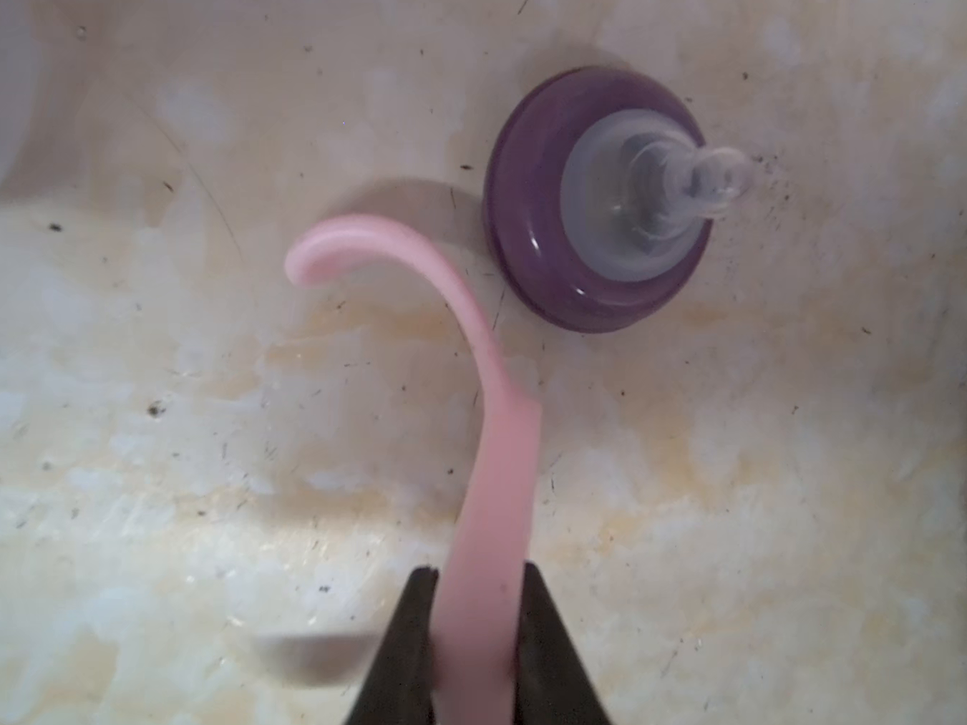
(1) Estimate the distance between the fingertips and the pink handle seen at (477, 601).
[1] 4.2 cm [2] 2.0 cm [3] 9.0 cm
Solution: [2] 2.0 cm
